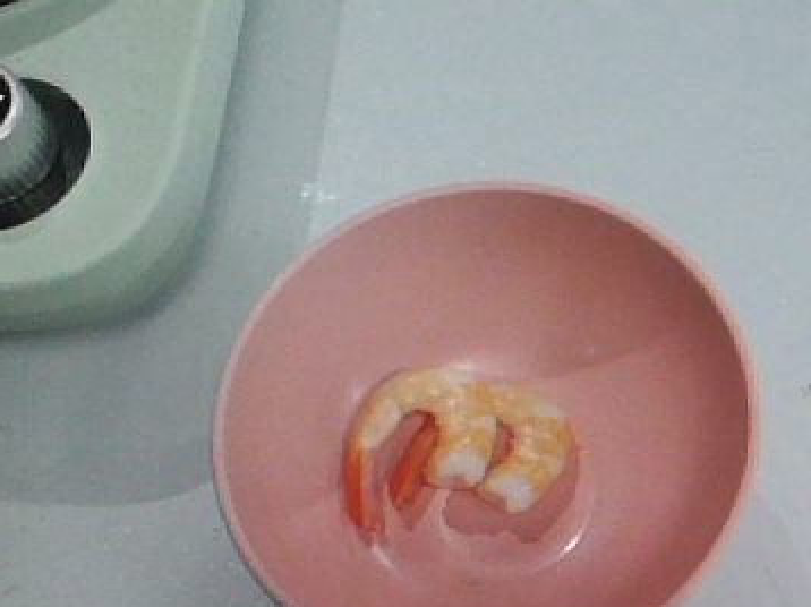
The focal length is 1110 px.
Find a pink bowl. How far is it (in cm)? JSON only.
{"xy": [538, 286], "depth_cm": 31.8}
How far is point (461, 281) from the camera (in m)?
0.32
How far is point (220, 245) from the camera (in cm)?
36.8
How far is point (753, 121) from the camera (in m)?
0.37
